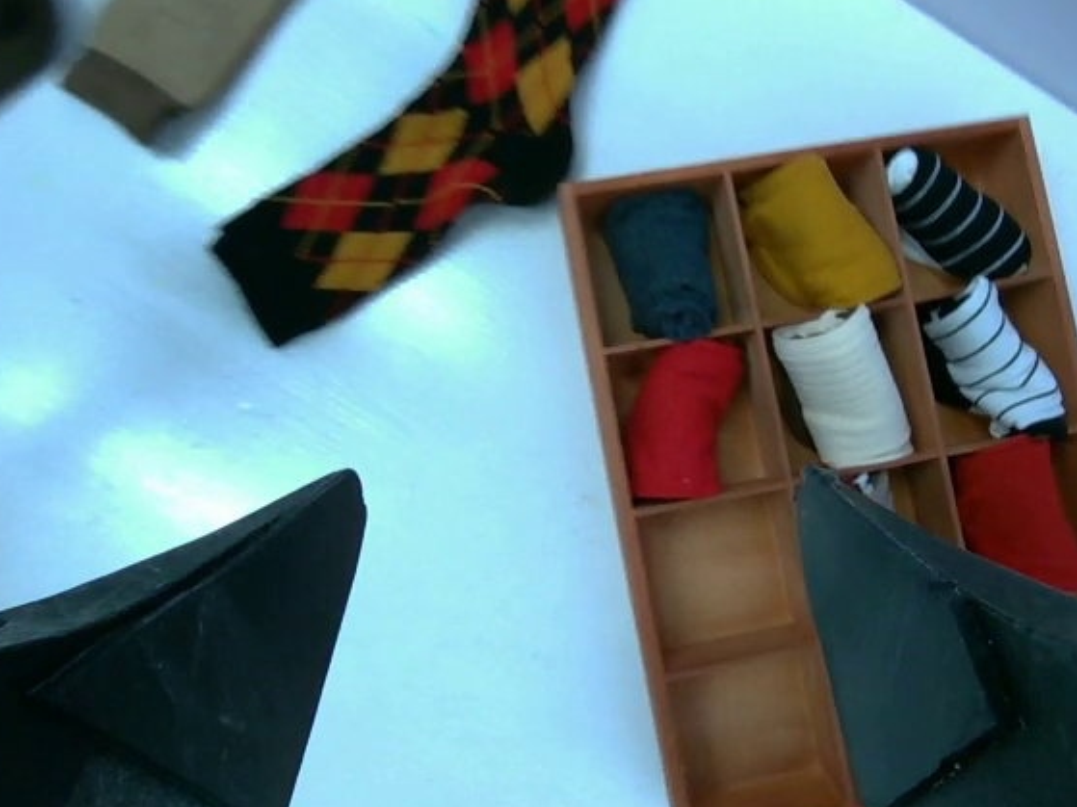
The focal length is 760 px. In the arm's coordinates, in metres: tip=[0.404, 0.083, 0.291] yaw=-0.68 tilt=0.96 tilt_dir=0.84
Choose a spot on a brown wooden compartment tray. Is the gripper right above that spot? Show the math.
Brown wooden compartment tray: pixel (598, 351)
Spot straight below the gripper: (568, 467)
Offset right in the image ≈ 0.015 m
Offset up in the image ≈ 0.060 m
Image right, in the arm's axes = (cos(yaw), sin(yaw)) = (cos(-0.68), sin(-0.68)) = (0.778, -0.629)
Image up, in the arm's axes = (-sin(yaw), cos(yaw)) = (0.629, 0.778)
Move = offset right · image right + offset up · image up = 0.015 · (0.778, -0.629) + 0.060 · (0.629, 0.778) = (0.049, 0.037) m
New position = tip + move = (0.404, 0.083) + (0.049, 0.037) = (0.453, 0.120) m
Distance to move = √(0.049² + 0.037²) = 0.061 m
Lined up (within 0.02 m)? 0.061 ≥ 0.02, so no
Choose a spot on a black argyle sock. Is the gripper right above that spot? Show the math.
Black argyle sock: pixel (434, 137)
Spot straight below the gripper: (568, 467)
Offset right in the image ≈ -0.076 m
Offset up in the image ≈ 0.185 m
Image right, in the arm's axes = (cos(yaw), sin(yaw)) = (cos(-0.68), sin(-0.68)) = (0.778, -0.629)
Image up, in the arm's axes = (-sin(yaw), cos(yaw)) = (0.629, 0.778)
Move = offset right · image right + offset up · image up = -0.076 · (0.778, -0.629) + 0.185 · (0.629, 0.778) = (0.057, 0.192) m
New position = tip + move = (0.404, 0.083) + (0.057, 0.192) = (0.461, 0.275) m
Distance to move = √(0.057² + 0.192²) = 0.200 m
Lined up (within 0.02 m)? 0.200 ≥ 0.02, so no
